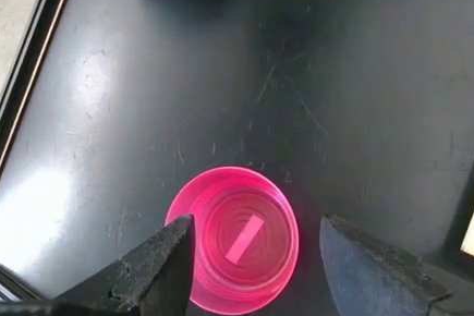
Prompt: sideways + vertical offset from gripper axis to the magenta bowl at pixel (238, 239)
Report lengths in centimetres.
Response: 0.0 left, then 11.8 down

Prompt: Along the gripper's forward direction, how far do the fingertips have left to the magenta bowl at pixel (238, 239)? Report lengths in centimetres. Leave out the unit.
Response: 19.0

